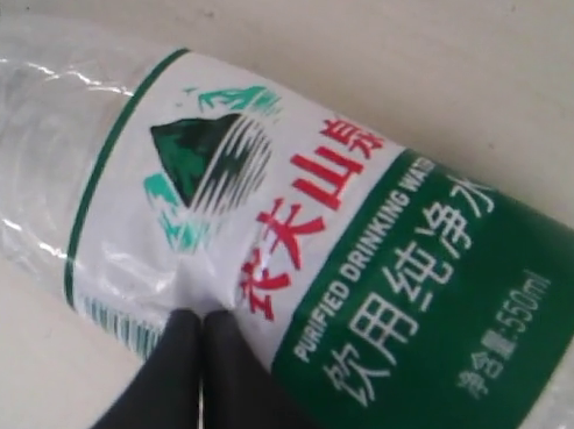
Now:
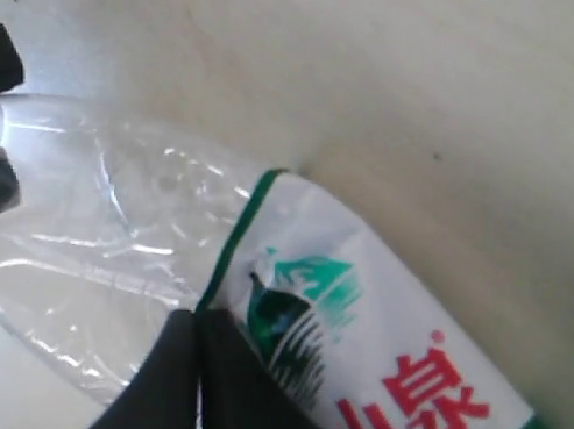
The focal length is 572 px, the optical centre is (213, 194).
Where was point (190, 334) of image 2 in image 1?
on the gripper
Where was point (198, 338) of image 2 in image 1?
on the gripper
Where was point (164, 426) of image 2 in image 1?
on the gripper
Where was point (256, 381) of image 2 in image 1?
on the gripper
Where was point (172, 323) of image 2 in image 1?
on the gripper
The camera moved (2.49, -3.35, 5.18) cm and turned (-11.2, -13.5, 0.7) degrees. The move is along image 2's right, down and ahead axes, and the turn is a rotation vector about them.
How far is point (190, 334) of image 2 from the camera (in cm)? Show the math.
Same point in image 1: it moves with the camera, so can't triangulate
Depth by eye ≈ 10.3 cm
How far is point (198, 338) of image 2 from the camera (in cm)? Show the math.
Same point in image 1: it moves with the camera, so can't triangulate
Depth by eye ≈ 10.3 cm
